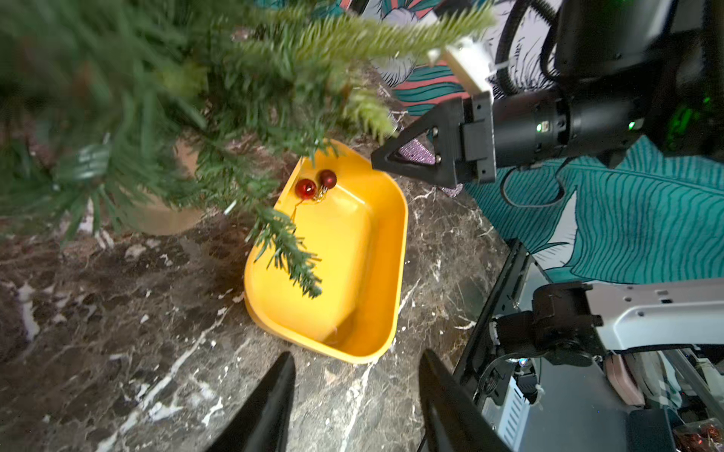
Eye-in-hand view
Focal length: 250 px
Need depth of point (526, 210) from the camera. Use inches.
The depth is 24.6 in.
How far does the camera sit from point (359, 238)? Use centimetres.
Looks like 38.2 cm.
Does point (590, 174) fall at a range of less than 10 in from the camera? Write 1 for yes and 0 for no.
0
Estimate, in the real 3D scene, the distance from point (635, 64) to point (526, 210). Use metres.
Straight line: 0.528 m.
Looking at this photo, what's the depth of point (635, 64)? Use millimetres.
Estimated at 160 mm.
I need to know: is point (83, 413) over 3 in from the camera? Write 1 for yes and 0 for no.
1
